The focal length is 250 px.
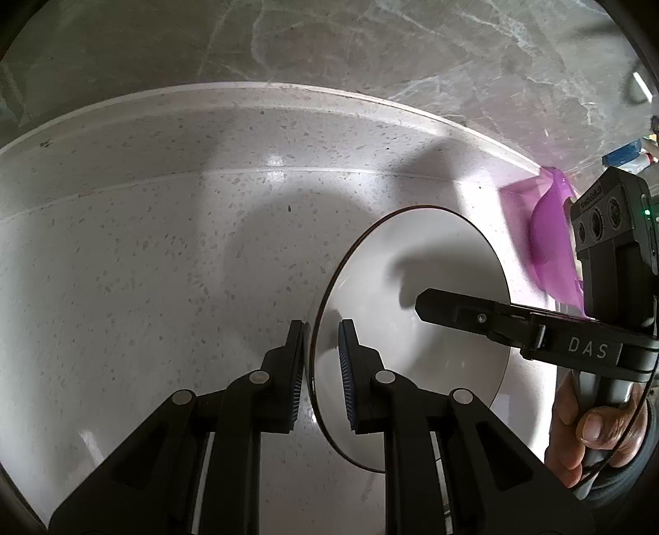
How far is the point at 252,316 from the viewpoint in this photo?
0.108 meters

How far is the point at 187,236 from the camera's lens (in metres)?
0.104

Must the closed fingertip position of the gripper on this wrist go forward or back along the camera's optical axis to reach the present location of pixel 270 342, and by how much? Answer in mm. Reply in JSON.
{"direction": "back", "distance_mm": 22}

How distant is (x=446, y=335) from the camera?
14.6 cm

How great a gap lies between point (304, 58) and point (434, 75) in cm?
7.7

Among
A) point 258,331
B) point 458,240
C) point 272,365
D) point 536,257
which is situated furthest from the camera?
point 536,257

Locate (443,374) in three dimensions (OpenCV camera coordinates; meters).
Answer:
(0.077, 0.069, 0.137)

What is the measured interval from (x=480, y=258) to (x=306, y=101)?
0.448ft

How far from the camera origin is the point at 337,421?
0.099m

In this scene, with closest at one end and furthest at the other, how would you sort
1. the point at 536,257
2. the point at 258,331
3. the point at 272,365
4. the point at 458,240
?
the point at 272,365, the point at 258,331, the point at 458,240, the point at 536,257

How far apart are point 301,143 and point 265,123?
0.083 feet

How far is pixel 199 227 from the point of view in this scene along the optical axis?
107 mm

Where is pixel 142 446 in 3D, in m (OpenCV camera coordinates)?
(-0.047, 0.047, 0.040)

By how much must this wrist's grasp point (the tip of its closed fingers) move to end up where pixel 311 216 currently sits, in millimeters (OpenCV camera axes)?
(-5, -60, 1)

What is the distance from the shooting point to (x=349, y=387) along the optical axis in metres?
0.075

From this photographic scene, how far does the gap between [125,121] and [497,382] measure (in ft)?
0.846

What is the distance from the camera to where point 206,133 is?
0.105m

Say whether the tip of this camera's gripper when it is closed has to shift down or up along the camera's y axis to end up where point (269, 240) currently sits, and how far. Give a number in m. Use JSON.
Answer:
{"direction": "up", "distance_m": 0.046}

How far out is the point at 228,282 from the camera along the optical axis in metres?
0.107

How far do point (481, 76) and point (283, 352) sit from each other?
190mm

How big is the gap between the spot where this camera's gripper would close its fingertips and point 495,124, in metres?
0.206

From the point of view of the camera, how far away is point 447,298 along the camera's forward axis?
4.91 inches

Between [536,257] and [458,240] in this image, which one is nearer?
[458,240]

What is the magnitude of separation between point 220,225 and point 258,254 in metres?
0.023

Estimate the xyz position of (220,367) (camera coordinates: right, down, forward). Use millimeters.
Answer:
(-44, 45, 98)

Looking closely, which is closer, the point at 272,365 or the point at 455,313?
the point at 272,365

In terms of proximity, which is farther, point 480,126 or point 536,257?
point 536,257
